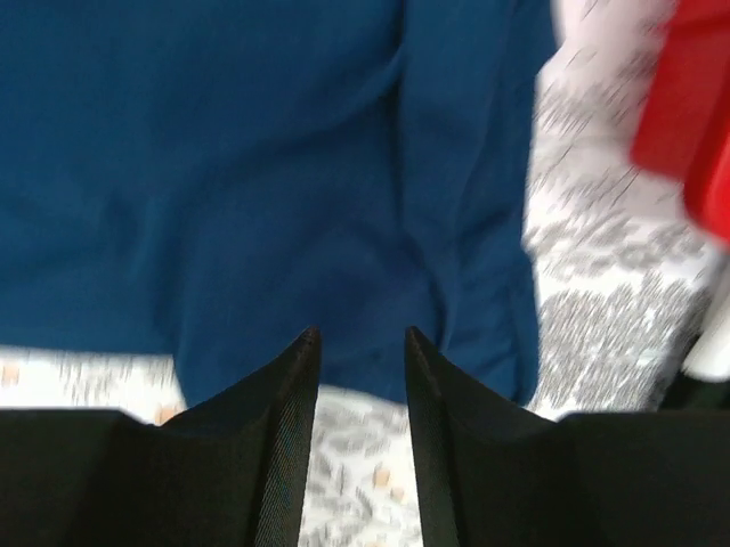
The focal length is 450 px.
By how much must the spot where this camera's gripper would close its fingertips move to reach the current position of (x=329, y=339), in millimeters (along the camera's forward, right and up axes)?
(81, -17, -12)

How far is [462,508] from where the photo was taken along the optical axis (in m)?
0.06

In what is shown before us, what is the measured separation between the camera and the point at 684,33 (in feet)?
0.58

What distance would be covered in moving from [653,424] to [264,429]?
0.175 feet

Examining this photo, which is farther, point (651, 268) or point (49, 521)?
point (651, 268)

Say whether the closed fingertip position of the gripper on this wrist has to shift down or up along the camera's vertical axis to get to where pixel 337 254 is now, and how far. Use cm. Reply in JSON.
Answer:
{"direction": "up", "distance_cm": 3.1}

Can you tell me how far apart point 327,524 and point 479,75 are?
0.28 metres

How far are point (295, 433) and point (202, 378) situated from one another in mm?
159

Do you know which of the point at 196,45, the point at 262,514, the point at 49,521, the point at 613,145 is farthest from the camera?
the point at 613,145

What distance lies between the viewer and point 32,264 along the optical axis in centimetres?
21.1

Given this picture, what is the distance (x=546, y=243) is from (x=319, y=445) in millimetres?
177

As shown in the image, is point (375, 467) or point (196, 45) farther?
point (375, 467)

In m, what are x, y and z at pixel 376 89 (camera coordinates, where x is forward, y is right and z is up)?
(0.195, 0.005, 0.083)

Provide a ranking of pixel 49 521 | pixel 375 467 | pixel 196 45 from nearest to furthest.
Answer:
pixel 49 521 < pixel 196 45 < pixel 375 467

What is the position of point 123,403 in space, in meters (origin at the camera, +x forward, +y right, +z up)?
(0.256, -0.139, -0.072)

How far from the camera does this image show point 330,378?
243 mm

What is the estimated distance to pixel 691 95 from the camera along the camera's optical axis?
6.51 inches

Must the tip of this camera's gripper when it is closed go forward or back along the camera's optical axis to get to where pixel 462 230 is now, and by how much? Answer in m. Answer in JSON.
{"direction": "forward", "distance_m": 0.065}

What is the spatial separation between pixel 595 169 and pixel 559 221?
0.098 ft

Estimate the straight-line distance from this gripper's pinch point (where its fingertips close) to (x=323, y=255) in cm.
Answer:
7.6

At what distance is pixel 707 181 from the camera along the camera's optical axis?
0.14 meters

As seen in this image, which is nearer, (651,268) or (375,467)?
(651,268)

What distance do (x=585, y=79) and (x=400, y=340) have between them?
0.15 m

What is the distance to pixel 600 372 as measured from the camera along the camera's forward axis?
26.3cm

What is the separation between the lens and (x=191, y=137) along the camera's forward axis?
0.652 ft

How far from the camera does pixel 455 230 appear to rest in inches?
8.40

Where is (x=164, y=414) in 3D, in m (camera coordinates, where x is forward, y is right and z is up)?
(0.260, -0.117, -0.079)
